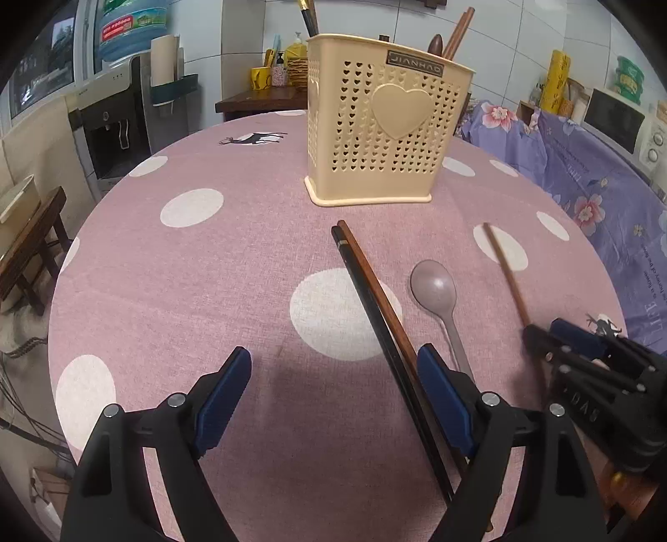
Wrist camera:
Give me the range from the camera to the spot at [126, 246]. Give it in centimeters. 17.9 centimeters.
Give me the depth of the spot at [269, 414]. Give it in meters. 0.114 meters.
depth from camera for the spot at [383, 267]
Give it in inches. 7.4 inches.
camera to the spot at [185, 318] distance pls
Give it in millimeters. 143 millimeters.
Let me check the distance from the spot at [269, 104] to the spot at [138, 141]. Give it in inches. 17.4 inches.
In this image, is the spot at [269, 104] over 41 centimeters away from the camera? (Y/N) Y.
